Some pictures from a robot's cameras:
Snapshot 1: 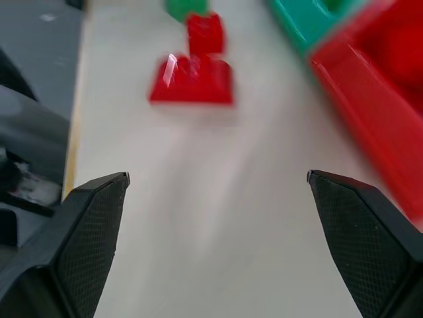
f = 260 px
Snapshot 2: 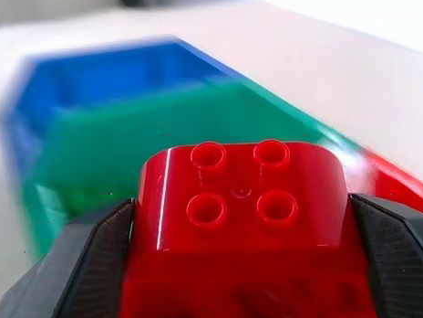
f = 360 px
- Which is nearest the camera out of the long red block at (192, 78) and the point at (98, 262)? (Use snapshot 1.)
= point at (98, 262)
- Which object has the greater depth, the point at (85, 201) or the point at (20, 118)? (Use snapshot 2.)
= point at (20, 118)
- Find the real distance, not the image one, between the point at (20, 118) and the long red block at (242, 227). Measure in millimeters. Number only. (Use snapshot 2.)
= 289
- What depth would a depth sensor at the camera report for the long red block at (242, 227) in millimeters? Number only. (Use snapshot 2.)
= 85
